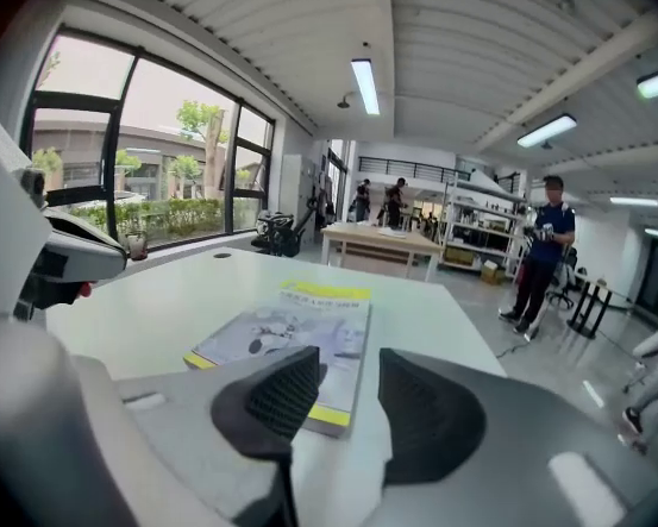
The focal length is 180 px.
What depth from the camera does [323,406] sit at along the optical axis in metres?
0.137

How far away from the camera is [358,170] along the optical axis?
5.669m

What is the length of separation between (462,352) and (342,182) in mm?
6466

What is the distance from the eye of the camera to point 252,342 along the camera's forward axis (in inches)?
8.28

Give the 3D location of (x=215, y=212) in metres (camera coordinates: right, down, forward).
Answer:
(-1.825, -0.809, 2.602)

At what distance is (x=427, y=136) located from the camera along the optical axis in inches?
125.90

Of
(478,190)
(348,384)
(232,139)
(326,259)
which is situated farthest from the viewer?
(478,190)

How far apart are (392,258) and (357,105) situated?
3.193 metres

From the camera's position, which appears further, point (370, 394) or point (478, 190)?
point (478, 190)

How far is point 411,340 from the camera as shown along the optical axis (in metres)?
0.253

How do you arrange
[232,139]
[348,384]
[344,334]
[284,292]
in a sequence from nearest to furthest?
[348,384] → [344,334] → [284,292] → [232,139]

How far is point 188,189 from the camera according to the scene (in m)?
2.054

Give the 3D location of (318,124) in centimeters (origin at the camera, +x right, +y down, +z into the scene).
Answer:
(-33.0, -336.4, 369.2)

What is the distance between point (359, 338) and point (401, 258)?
12.534 ft

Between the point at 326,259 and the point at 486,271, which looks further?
the point at 486,271

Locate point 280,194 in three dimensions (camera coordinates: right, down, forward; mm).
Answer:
(-984, -1362, 3390)

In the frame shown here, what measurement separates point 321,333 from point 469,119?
4045mm

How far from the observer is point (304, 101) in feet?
8.882

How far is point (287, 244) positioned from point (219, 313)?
2.012 metres

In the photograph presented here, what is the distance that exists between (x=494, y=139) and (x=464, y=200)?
1.380 m

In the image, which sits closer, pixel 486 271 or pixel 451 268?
pixel 486 271

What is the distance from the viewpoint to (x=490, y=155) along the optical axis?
9.028 feet

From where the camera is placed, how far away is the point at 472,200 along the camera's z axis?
3.087 meters
